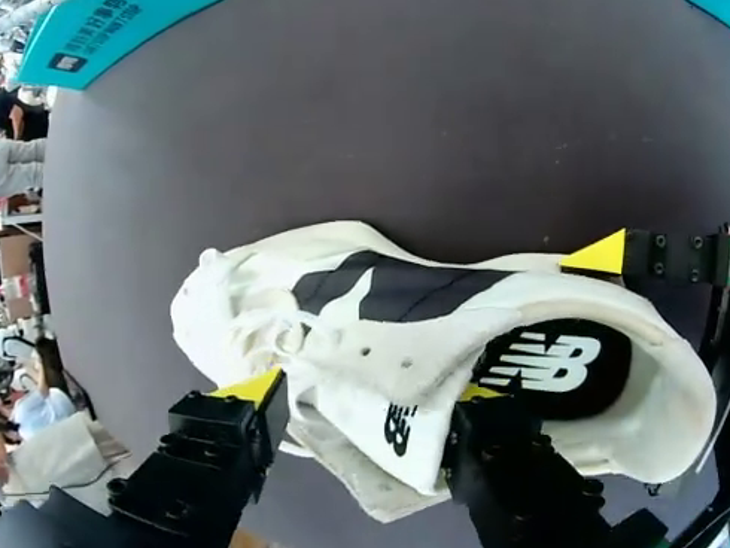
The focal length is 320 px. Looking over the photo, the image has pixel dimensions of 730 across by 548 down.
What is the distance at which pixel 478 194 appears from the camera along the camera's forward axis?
0.16m

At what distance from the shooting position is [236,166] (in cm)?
20.8

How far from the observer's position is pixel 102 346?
0.34m

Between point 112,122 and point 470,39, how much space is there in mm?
390

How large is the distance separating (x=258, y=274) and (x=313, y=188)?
0.07 meters

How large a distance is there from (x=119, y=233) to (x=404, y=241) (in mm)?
312

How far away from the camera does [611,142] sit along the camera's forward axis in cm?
13.1

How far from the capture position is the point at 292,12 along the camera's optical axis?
0.561 feet

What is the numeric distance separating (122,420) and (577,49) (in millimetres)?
709

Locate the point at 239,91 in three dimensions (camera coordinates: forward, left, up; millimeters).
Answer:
(196, 95, 137)

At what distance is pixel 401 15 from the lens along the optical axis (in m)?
0.15

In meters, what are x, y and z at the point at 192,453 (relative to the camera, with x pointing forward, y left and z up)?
(0.063, 0.044, -0.048)

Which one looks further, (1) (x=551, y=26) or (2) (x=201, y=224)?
(2) (x=201, y=224)

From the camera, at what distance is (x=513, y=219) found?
0.525 feet

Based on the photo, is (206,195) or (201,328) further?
(206,195)

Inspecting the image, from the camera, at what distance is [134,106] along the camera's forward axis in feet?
0.78

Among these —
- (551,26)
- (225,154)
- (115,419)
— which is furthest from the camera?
(115,419)

